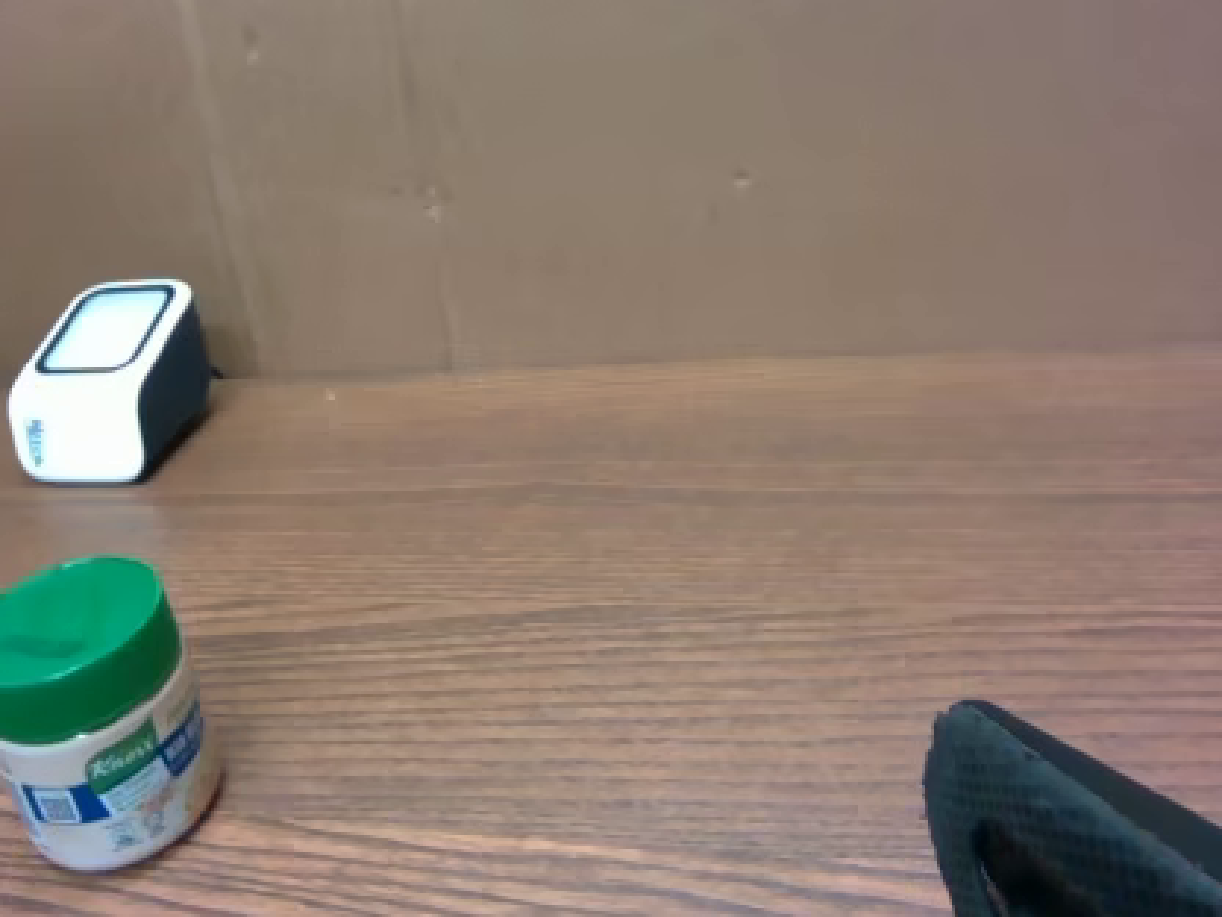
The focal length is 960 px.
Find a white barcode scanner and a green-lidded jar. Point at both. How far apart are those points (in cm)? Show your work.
White barcode scanner: at (107, 404), depth ≈ 55.5 cm
Green-lidded jar: at (66, 651), depth ≈ 29.0 cm
Difference across the image ≈ 11.5 cm
Depth difference = 55.5 − 29.0 = 26.5 cm
Straight-line distance = √(difference across the image² + depth difference²) = √(11.5² + 26.5²) = 28.9 cm
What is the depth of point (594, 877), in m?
0.29
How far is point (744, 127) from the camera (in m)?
0.56
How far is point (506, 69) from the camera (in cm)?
57.5
